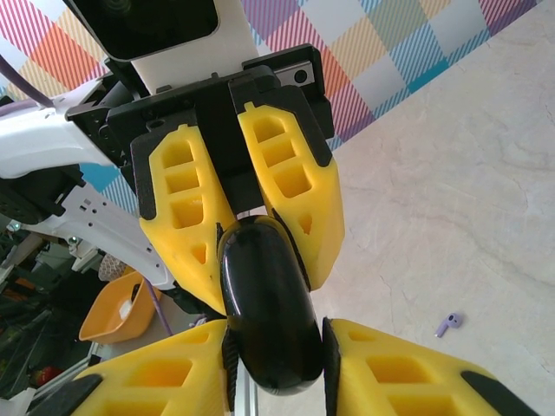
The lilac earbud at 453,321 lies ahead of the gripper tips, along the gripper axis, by 0.20m.
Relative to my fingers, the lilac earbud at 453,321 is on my right.
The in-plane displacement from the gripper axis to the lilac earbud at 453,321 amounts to 0.19m right and 0.19m down.
